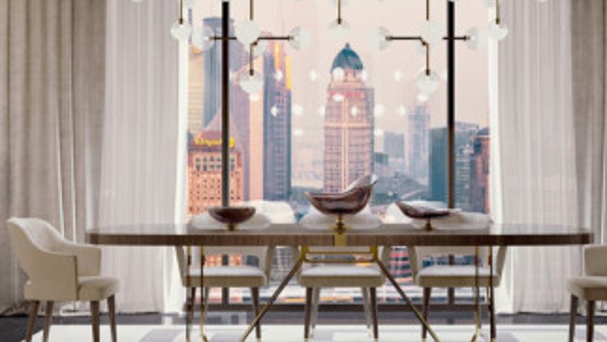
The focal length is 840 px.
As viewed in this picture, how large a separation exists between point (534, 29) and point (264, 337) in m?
2.87

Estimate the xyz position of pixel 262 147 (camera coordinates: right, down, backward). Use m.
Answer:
(-0.30, -0.17, -6.08)

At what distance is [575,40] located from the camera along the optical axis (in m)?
5.79

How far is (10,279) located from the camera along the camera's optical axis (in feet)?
19.0

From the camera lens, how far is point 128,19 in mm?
5966

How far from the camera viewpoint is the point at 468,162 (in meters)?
5.99

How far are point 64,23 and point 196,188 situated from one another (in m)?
1.46

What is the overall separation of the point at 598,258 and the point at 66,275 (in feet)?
9.05

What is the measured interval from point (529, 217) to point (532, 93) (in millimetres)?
871

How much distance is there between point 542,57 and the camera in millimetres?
5881

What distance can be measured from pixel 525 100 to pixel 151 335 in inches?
117

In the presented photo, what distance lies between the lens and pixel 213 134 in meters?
6.11

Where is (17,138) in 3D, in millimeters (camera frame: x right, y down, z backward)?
(-1946, -225, -5829)

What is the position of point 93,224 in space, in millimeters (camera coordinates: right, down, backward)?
(-1461, 372, -5922)

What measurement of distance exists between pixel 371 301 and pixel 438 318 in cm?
106

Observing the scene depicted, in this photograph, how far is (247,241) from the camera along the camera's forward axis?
3.68 metres

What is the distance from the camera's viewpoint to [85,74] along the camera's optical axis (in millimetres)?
5882

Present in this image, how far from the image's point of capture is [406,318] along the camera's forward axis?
5.65 m
